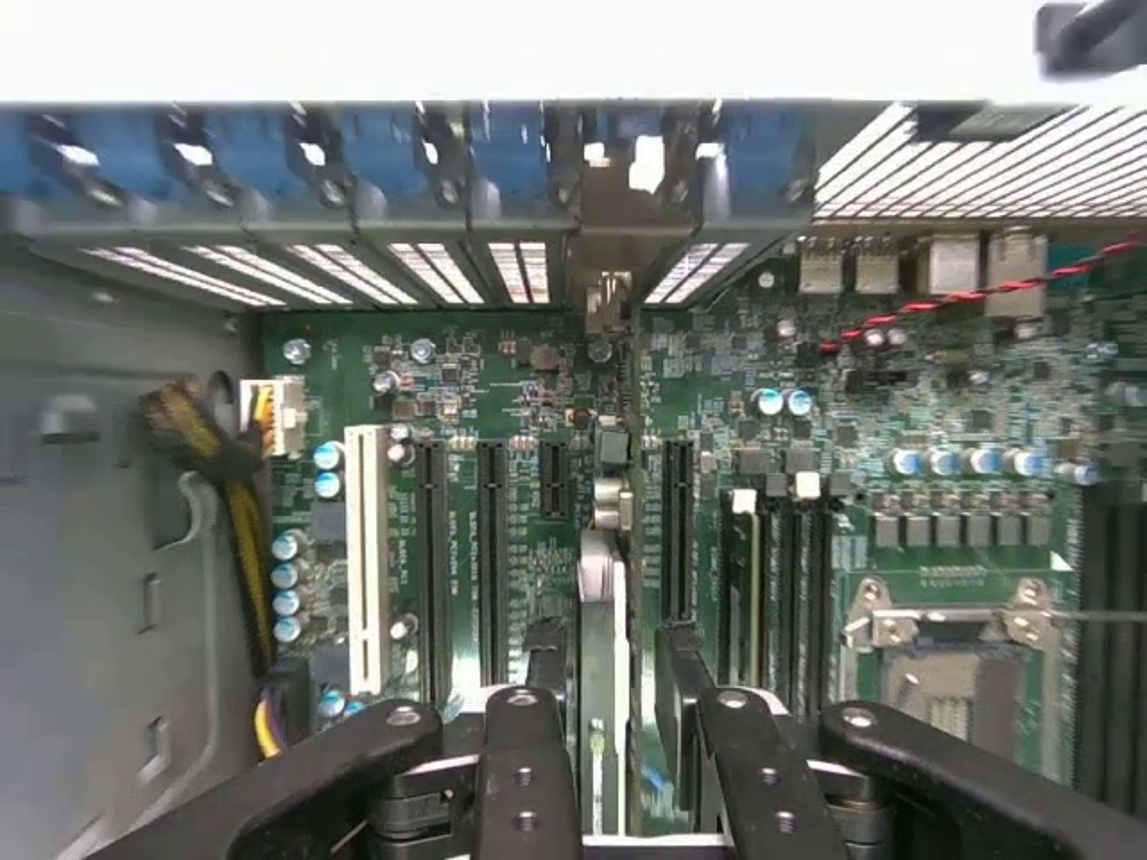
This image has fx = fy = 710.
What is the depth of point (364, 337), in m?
0.235
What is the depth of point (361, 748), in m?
0.091
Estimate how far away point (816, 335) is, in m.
0.236
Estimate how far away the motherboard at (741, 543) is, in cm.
24.1
